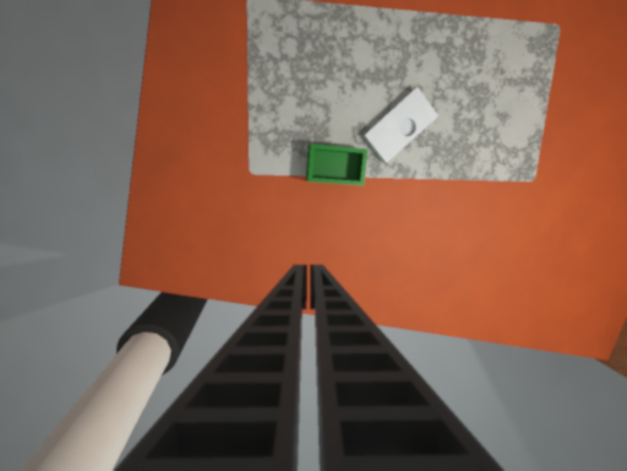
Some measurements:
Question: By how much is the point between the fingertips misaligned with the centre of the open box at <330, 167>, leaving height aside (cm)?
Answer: 9 cm

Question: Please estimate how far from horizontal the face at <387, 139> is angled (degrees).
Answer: 0 deg

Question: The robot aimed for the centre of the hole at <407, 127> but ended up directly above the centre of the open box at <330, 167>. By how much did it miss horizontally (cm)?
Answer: 12 cm

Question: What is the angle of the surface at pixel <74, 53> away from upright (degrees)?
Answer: 90 deg

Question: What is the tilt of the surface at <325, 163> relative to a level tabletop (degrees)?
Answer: 0 deg

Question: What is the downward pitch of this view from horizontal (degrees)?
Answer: 76 deg

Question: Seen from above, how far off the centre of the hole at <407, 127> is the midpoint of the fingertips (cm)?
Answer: 21 cm

